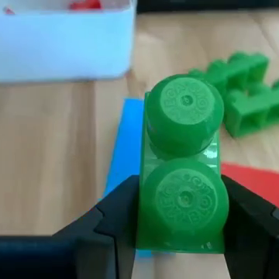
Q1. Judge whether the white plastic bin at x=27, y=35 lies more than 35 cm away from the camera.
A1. nope

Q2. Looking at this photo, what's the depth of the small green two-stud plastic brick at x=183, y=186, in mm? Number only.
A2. 74

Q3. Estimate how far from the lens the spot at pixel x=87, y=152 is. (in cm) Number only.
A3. 23.7

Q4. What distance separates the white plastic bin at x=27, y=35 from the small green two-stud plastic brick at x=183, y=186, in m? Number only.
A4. 0.229

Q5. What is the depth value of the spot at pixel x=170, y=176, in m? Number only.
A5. 0.075

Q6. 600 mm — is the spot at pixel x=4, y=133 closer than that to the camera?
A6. yep

